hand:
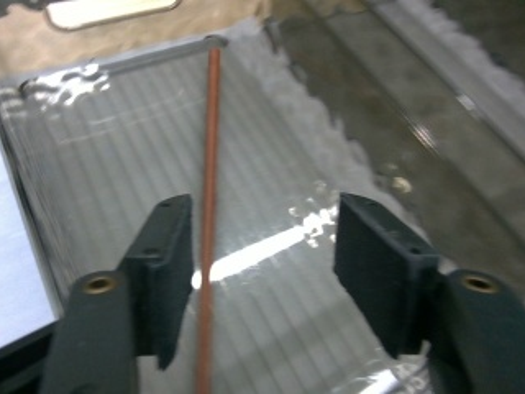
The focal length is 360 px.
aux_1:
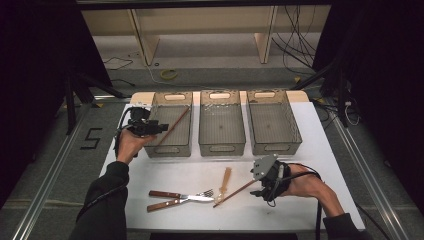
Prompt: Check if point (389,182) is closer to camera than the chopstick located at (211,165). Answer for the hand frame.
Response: yes

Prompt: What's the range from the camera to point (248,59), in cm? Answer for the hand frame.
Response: around 25.5 centimeters

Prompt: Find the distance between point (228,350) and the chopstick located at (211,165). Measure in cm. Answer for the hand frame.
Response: around 10.4 centimeters

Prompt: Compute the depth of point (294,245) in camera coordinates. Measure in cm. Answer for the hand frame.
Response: around 20.1 centimeters

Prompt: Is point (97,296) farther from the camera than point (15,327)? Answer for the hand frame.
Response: no

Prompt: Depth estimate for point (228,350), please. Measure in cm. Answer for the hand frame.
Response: around 16.7 centimeters

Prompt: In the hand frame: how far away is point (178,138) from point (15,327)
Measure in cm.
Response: around 13.1 centimeters

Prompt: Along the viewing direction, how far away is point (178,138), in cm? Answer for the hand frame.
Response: around 22.0 centimeters

